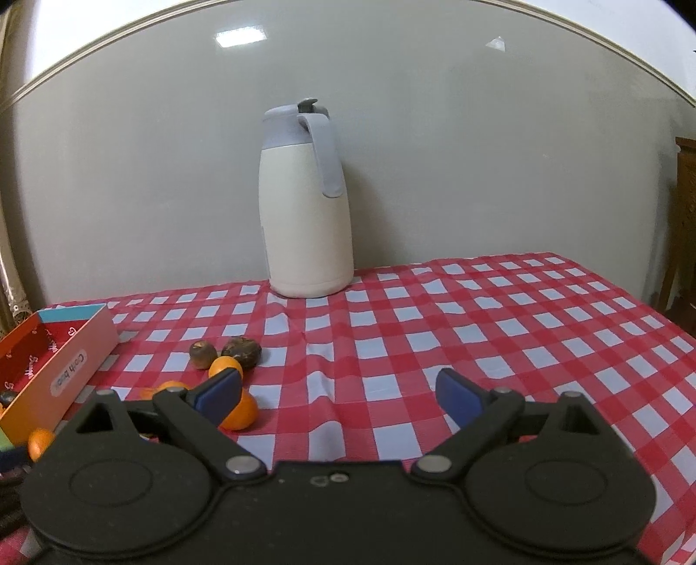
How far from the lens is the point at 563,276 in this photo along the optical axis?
44.2 centimetres

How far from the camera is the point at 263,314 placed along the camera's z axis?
0.408 meters

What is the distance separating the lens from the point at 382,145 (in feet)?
1.643

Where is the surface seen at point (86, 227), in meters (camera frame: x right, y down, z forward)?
(-0.525, -0.139, 0.509)

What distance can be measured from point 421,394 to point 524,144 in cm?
53.5

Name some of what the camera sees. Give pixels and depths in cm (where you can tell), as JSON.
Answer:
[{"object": "lone orange", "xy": [40, 443]}, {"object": "jug", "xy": [307, 204], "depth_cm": 39.7}, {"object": "box", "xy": [65, 374], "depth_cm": 24.3}]

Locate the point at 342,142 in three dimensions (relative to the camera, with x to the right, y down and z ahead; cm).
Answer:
(0.5, -25.2, 49.6)

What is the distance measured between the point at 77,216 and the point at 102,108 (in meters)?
0.229

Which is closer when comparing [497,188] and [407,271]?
[407,271]

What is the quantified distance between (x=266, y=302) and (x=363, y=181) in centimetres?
26.2

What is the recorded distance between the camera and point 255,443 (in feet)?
0.718

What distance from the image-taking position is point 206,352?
1.008ft

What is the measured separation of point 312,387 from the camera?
26.9cm

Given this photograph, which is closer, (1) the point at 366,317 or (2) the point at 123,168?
(1) the point at 366,317

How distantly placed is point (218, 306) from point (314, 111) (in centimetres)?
30.2

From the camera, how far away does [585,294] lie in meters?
0.377

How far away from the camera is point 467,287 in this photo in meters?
0.440
